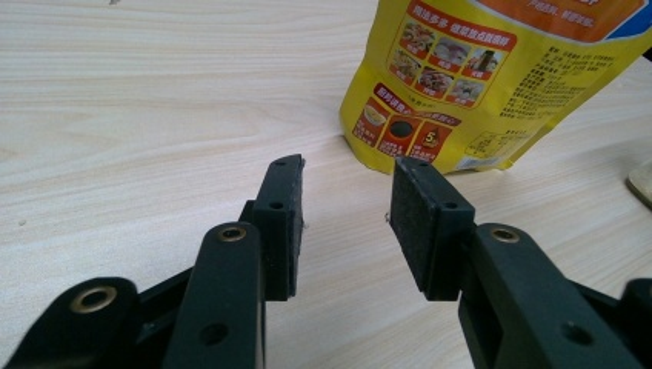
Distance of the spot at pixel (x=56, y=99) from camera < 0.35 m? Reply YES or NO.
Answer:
YES
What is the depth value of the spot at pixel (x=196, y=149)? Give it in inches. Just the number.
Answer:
7.1
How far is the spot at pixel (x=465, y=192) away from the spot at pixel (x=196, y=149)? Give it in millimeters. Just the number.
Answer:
165
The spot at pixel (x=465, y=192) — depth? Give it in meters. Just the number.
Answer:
0.214
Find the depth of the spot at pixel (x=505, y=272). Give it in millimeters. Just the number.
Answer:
62
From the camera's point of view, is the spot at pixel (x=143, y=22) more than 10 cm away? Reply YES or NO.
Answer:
YES
